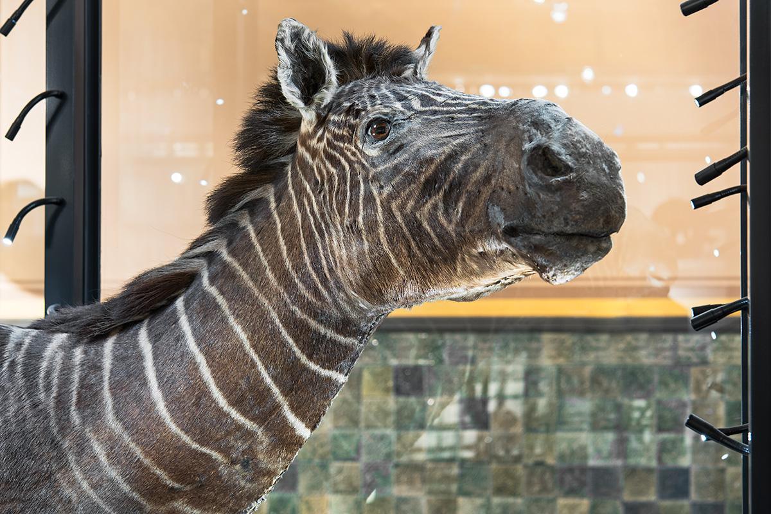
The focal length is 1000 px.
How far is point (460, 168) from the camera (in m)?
0.968
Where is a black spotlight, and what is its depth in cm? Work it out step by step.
Location: (718, 434)
Edge pixels: (685, 420), (749, 448)
Span in pixels = √((749 − 685)² + (448 − 420)²) = 70 px
True span ≈ 9.0 cm
Depth = focal length × true span / span in pixels = 1000 × 9.0 / 70 = 128.6 cm
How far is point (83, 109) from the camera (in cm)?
150.5
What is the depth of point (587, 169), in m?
0.911
